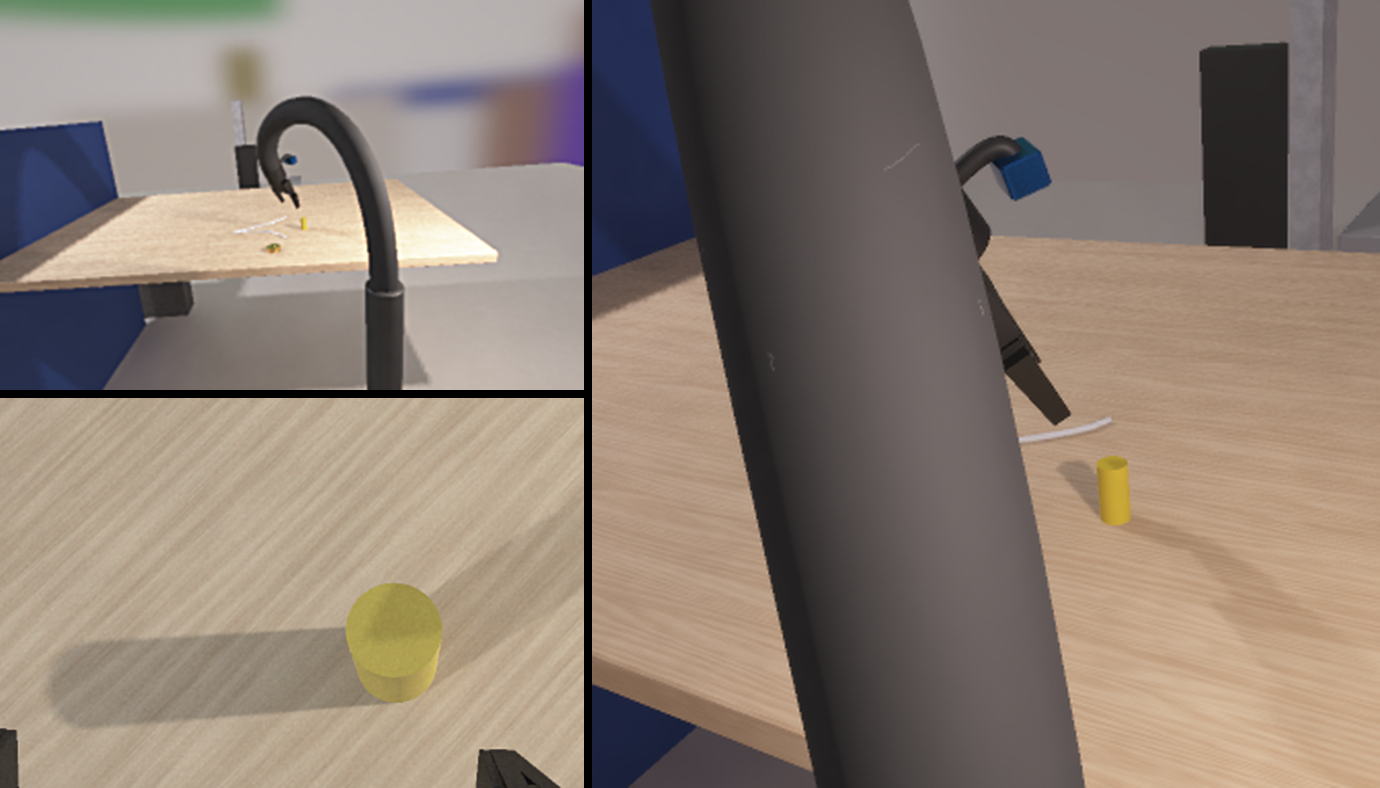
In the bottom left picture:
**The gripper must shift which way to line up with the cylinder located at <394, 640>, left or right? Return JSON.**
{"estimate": "right"}

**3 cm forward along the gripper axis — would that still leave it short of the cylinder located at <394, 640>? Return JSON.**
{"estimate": true}

